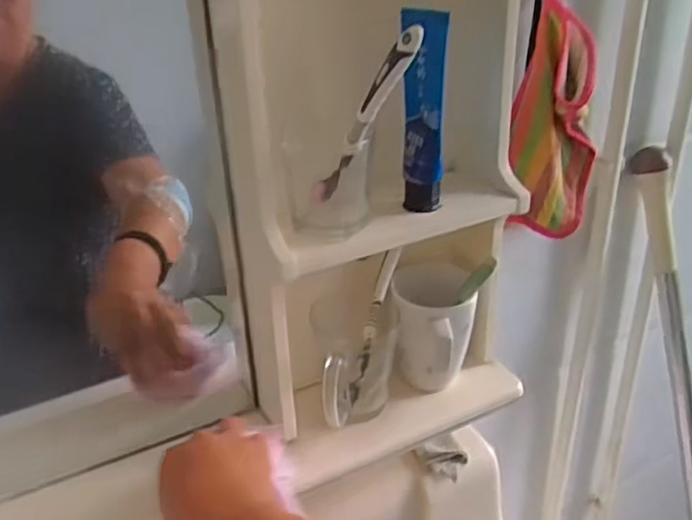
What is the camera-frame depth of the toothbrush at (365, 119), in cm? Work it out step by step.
Edge pixels: (420, 24), (316, 202)
Physical span parallel to the image plane ≈ 14.8 cm
Apparent span = sqrt((420 - 316)^2 + (202 - 24)^2) = 206 px
Focal length ≈ 660 px
Depth = focal length * physical span / apparent span = 660 * 14.8 / 206 = 47.4 cm
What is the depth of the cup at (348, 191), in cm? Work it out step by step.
Edge pixels: (371, 130), (298, 230)
Physical span parallel to the image plane ≈ 10.1 cm
Apparent span = sqrt((371 - 298)^2 + (230 - 130)^2) = 124 px
Depth = focal length * physical span / apparent span = 660 * 10.1 / 124 = 53.8 cm
